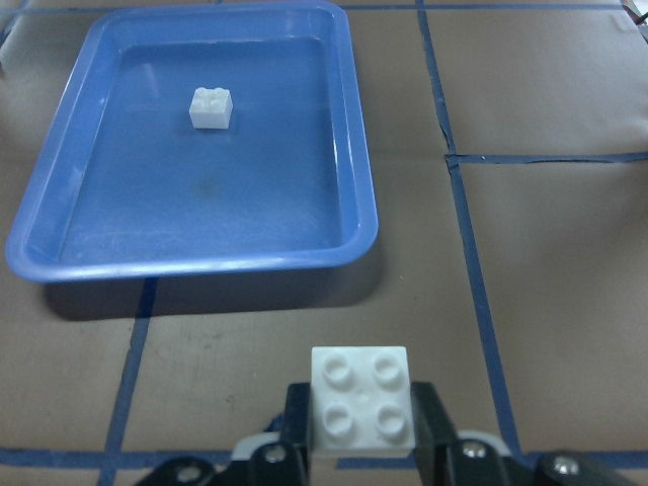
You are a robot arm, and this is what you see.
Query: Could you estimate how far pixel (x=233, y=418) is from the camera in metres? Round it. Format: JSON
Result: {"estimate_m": 0.29}
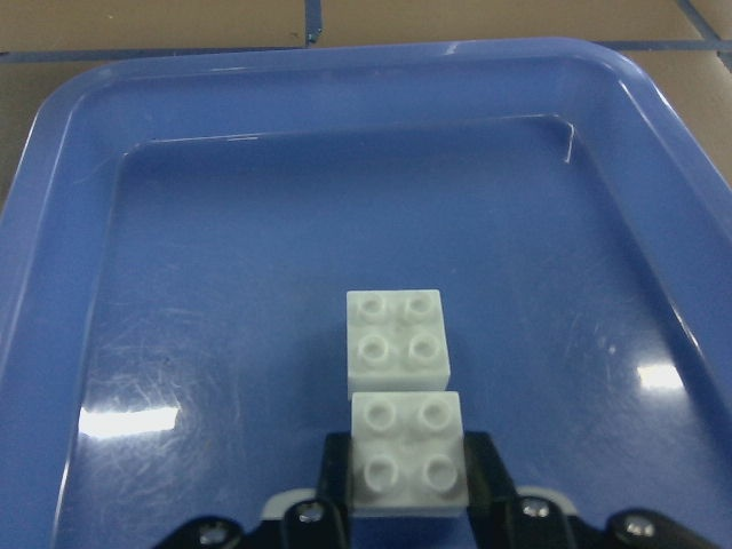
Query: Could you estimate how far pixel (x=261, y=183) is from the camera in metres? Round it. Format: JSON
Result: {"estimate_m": 0.24}
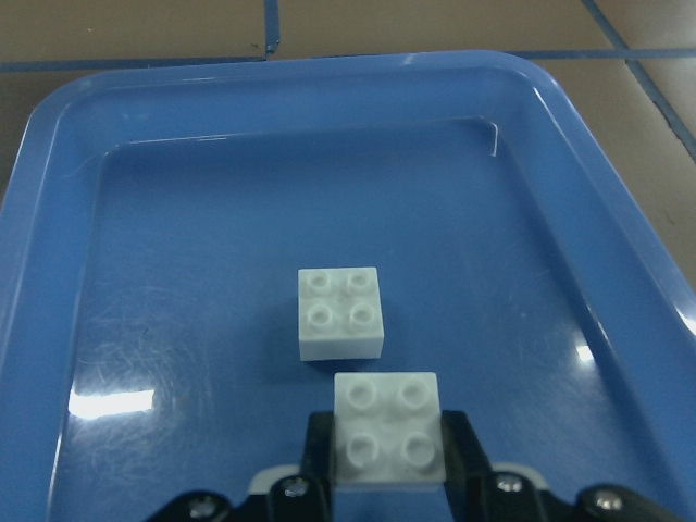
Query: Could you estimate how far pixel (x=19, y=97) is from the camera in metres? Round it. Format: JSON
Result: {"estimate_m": 0.29}
